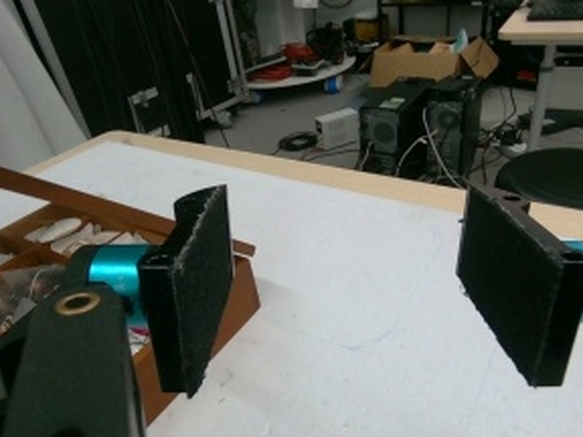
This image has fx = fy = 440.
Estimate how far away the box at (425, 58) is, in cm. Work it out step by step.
Physical span ≈ 69.0 cm
Endpoints: (373, 63), (494, 53)
Apparent span = sqrt((494 - 373)^2 + (63 - 53)^2) = 121 px
Distance = focal length * physical span / apparent span = 440 * 69.0 / 121 = 250.9 cm
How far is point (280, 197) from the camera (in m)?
0.513
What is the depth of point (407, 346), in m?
0.315
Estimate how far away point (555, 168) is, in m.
0.934
